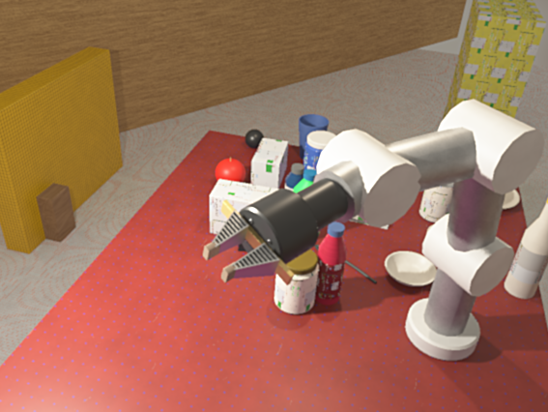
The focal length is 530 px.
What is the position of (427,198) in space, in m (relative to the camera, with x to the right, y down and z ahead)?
(0.368, -0.017, 1.281)

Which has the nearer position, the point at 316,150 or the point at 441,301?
the point at 441,301

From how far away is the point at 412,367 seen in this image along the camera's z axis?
93.0 cm

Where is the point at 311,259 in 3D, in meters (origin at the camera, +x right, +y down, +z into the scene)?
(0.069, 0.099, 0.982)

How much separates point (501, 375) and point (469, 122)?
0.47 meters

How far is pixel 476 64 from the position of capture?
255.8cm

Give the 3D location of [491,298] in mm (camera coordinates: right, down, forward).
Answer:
(444, 189, 1089)

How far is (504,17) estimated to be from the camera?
7.944ft

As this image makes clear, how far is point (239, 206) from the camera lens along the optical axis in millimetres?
1159

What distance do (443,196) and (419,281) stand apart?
0.25m

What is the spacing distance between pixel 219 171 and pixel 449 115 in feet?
2.31

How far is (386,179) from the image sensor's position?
0.68 metres

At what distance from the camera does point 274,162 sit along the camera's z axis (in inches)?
52.47

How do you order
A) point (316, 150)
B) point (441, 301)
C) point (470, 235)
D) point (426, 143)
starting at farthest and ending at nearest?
point (316, 150) > point (441, 301) > point (470, 235) > point (426, 143)

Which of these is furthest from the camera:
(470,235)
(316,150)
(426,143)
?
(316,150)

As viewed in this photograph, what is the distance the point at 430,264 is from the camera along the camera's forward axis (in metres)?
1.13

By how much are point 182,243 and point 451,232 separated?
1.939 feet

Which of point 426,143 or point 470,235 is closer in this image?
point 426,143

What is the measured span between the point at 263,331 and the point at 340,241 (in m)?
0.22

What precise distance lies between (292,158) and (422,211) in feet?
1.35

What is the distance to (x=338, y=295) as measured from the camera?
1.05 m

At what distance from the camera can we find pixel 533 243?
1028 mm
